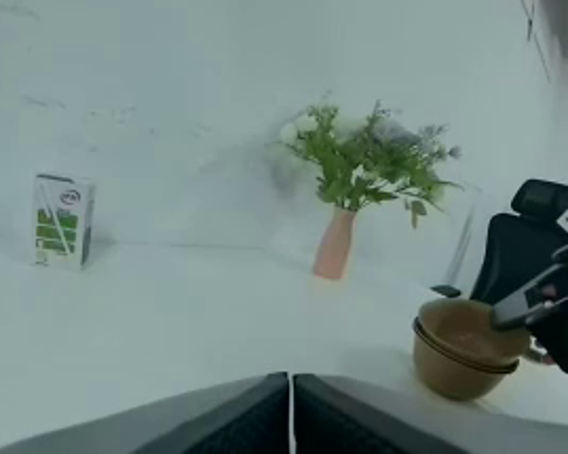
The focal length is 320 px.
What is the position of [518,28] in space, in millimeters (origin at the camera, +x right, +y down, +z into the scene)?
(1249, -1048, 1285)

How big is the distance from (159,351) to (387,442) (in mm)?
242

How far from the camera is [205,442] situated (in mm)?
67

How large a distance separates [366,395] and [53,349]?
0.816 feet

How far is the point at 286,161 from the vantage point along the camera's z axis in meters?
0.628

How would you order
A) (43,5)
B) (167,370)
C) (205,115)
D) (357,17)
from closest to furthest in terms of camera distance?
1. (167,370)
2. (43,5)
3. (205,115)
4. (357,17)

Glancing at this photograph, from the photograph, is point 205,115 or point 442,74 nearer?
point 205,115

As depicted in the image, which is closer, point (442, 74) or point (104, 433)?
point (104, 433)

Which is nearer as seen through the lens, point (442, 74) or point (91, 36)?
point (91, 36)

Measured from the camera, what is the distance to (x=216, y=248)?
58.3cm

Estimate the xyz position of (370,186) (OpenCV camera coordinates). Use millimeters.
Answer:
(153, -71, 548)

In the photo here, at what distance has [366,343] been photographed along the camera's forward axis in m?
0.369

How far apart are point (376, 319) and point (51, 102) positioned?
0.548 metres

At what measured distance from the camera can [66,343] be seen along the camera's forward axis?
228 mm

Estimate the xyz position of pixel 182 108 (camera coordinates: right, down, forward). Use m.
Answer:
(-0.161, -0.187, 0.472)

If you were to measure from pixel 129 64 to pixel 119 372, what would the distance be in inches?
15.94

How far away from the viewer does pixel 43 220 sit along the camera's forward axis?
0.315 meters

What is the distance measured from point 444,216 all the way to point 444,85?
508mm

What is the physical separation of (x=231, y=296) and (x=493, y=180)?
1.605m

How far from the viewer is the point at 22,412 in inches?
5.93

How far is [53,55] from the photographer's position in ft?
1.108

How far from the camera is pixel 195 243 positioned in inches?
22.06

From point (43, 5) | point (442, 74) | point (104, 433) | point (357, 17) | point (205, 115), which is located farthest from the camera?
point (442, 74)
